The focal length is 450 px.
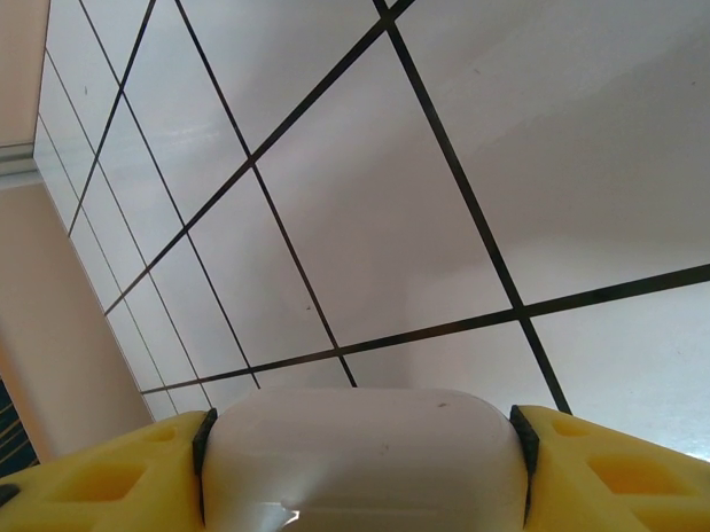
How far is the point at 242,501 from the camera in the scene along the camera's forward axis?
73mm

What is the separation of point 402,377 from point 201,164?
0.159 metres

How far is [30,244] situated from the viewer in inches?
21.96

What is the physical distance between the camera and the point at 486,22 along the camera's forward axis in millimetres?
120

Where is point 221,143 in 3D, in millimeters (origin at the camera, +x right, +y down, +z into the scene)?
(-67, -62, 229)

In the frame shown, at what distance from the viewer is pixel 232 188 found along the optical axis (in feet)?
0.774

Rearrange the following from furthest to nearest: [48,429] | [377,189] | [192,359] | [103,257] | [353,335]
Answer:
[48,429], [103,257], [192,359], [353,335], [377,189]

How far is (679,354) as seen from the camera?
0.113 m

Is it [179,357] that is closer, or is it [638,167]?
[638,167]

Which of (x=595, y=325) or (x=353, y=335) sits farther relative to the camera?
(x=353, y=335)

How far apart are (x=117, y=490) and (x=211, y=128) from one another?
197 mm

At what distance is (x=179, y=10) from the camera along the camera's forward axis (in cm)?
21.7

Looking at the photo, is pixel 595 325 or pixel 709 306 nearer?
pixel 709 306

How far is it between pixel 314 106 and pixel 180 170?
13.0cm

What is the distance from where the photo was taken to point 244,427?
0.077m

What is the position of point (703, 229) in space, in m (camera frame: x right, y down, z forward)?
(0.079, -0.008, 0.102)

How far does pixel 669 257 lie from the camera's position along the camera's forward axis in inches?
4.25

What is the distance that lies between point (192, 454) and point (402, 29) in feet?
0.421

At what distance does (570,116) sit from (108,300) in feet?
1.636

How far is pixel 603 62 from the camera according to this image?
0.105 metres

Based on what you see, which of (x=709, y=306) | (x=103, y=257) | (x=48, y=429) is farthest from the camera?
(x=48, y=429)

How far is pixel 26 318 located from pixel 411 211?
1.854 ft

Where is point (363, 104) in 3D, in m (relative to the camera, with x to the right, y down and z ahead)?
(0.003, -0.056, 0.158)
